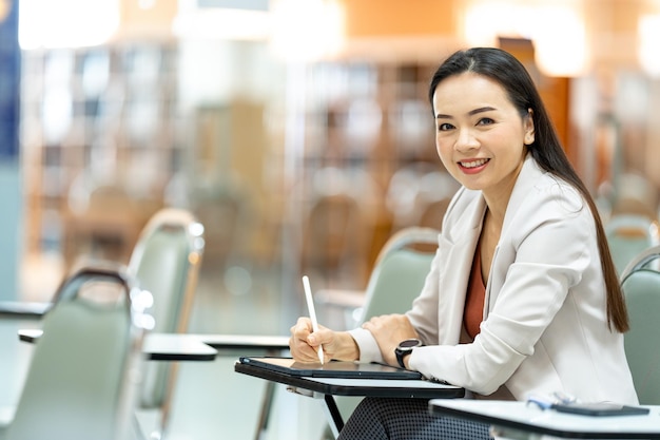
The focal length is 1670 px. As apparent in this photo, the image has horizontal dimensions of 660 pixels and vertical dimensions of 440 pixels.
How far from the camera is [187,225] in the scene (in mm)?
5270

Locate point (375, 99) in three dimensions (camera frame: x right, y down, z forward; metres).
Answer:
(0.45, -1.17, 16.27)

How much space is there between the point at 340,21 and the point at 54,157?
441 cm

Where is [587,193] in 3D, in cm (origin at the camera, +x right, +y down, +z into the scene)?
(51, -5, 329)

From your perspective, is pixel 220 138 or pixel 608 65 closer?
pixel 220 138

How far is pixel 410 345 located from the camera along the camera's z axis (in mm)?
3446

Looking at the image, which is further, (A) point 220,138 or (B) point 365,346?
(A) point 220,138

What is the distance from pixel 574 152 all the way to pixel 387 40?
8.17ft

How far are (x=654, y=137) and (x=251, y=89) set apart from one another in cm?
676

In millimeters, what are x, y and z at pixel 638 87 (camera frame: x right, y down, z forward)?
(2904, -1251, 15758)

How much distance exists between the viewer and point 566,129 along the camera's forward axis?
8.33m

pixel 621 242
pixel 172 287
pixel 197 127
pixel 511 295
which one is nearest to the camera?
pixel 511 295

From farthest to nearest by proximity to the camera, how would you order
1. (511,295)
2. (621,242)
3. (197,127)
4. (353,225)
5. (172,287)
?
1. (353,225)
2. (197,127)
3. (621,242)
4. (172,287)
5. (511,295)

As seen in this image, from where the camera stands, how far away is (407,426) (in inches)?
123

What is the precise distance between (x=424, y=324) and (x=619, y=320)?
670 millimetres

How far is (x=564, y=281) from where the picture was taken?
308 cm

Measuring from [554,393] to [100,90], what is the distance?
8373 millimetres

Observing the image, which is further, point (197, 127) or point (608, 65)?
point (608, 65)

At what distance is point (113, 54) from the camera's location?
10895mm

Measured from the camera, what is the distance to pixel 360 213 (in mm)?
14920

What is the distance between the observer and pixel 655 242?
232 inches

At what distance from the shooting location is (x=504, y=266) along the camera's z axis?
322cm

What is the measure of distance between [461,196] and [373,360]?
446mm
